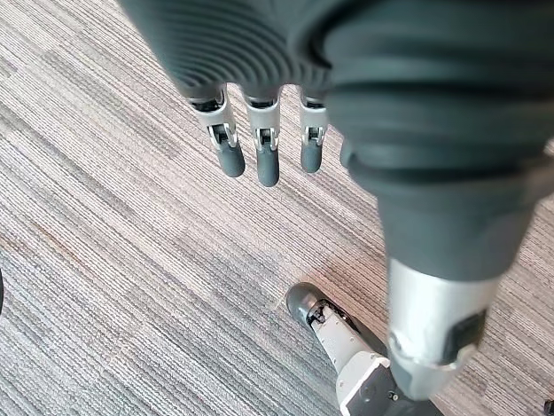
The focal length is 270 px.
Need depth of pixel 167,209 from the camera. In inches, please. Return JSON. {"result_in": 19.8}
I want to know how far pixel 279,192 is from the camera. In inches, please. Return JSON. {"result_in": 20.3}
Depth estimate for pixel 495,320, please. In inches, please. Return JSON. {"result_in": 17.3}
